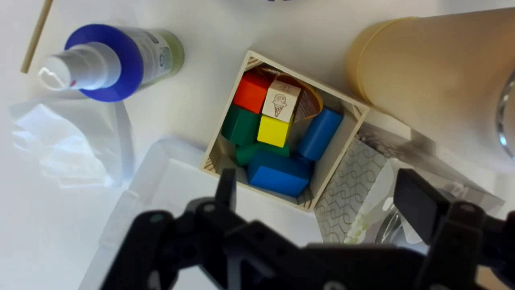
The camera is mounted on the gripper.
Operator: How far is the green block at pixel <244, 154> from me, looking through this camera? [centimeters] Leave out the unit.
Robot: 32.9
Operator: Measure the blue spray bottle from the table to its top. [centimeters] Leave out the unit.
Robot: 18.4
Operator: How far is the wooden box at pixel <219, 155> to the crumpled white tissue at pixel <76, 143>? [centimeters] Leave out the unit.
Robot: 15.0
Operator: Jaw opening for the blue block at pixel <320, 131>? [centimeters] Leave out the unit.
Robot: 2.9
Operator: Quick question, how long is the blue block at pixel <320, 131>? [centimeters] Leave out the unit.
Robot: 6.0
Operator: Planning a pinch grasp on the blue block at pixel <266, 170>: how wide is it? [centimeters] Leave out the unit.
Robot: 3.9
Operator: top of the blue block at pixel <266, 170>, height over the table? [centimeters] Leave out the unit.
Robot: 6.2
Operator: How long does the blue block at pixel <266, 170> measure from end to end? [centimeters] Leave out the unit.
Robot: 6.7
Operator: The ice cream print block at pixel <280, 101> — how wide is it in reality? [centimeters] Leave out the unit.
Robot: 3.0
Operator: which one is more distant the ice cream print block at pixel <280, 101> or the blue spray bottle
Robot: ice cream print block
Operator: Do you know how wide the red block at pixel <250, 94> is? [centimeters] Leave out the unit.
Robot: 2.9
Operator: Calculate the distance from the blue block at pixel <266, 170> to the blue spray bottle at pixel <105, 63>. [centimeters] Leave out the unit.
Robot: 18.0
